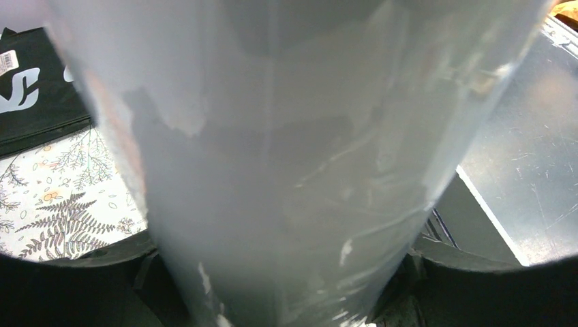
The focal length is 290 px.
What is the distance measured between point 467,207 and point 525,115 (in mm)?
227

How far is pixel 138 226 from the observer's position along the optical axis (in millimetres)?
318

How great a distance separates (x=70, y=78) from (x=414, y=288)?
51.9cm

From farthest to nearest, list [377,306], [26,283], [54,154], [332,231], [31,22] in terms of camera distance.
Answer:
[31,22], [54,154], [377,306], [332,231], [26,283]

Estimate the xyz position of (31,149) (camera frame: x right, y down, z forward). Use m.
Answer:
(-0.330, -0.022, 0.369)

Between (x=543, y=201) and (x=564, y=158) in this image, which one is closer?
(x=543, y=201)

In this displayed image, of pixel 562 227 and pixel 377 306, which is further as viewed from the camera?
pixel 562 227

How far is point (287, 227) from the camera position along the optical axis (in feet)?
0.20

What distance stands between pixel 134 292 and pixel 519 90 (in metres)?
0.62

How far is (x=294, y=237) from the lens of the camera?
6.4 centimetres

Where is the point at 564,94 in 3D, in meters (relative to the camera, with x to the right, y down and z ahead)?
(0.460, -0.122, 0.487)

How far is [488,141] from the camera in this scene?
41.7 centimetres

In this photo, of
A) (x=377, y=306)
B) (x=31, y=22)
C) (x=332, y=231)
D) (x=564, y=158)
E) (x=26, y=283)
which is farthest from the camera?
(x=31, y=22)

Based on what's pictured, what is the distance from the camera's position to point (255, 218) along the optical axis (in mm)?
61

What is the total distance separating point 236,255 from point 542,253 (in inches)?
15.48

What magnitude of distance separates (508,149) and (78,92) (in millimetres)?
615

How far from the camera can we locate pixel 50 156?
0.36 metres

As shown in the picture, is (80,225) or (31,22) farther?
(31,22)

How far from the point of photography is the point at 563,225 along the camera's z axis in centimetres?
34.2

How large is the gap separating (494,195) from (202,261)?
0.40 metres

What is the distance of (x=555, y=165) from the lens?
0.40 meters

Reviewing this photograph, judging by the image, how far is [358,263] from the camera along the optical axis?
2.91 inches

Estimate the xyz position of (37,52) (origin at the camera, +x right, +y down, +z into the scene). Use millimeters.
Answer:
(-378, -171, 434)
